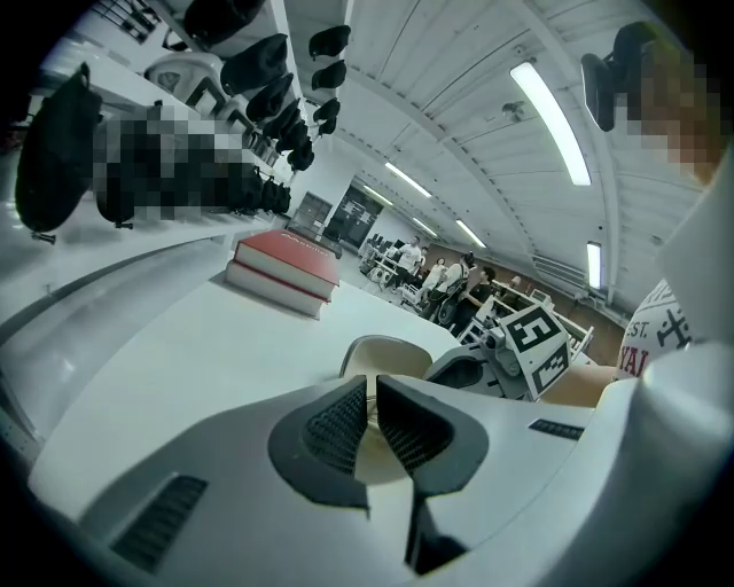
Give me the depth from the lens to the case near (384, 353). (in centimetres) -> about 22.6cm
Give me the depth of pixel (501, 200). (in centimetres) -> about 237.9cm
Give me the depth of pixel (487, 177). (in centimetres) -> about 218.3cm
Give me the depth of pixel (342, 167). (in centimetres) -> about 389.5cm
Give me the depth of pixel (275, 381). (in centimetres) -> about 15.0cm
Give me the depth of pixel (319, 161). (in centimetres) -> about 372.2cm
